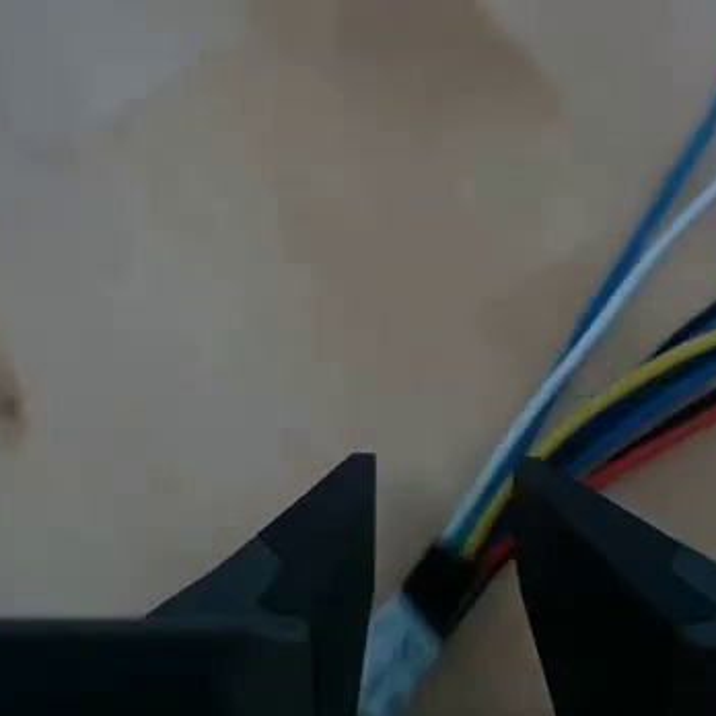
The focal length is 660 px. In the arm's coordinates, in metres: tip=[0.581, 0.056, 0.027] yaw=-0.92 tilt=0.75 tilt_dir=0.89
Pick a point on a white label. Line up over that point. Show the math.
White label: at (402, 655)
Spot straight below the gripper: (453, 492)
Gap right in the image ≈ -0.009 m
Gap up in the image ≈ -0.027 m
Image right, in the arm's axes = (cos(yaw), sin(yaw)) = (cos(-0.92), sin(-0.92)) = (0.606, -0.796)
Image up, in the arm's axes = (-sin(yaw), cos(yaw)) = (0.796, 0.606)
Move = gap right * image right + gap up * image up = -0.009 * (0.606, -0.796) + (-0.027) * (0.796, 0.606) = (-0.027, -0.009) m
New position = tip + move = (0.581, 0.056) + (-0.027, -0.009) = (0.554, 0.047) m
Length of the move = sqrt((-0.027)^2 + (-0.009)^2) = 0.028 m
Lined up already (within 0.02 m)? 0.028 >= 0.02, so no
